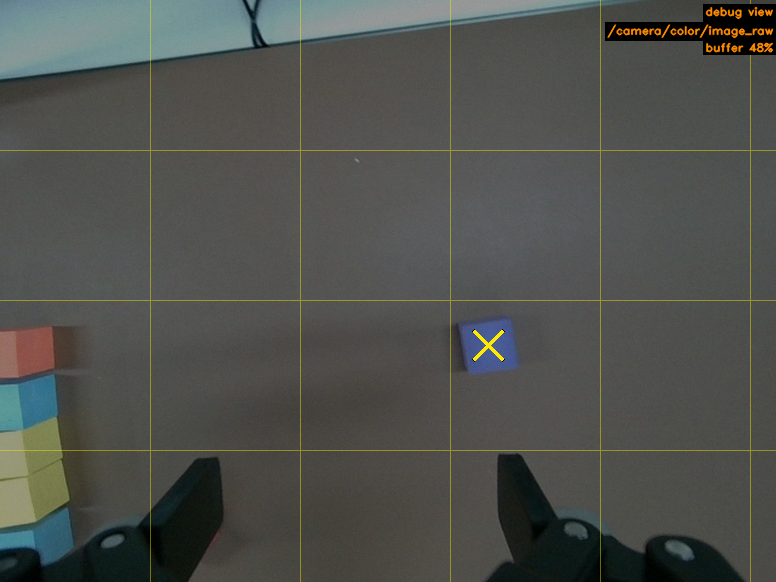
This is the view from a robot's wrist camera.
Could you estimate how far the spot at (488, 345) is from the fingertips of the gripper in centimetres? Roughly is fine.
Roughly 42 cm.
